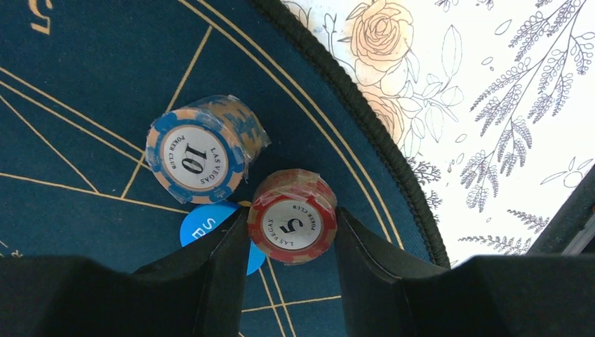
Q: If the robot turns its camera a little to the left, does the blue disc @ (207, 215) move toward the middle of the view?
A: yes
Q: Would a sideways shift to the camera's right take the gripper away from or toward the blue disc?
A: away from
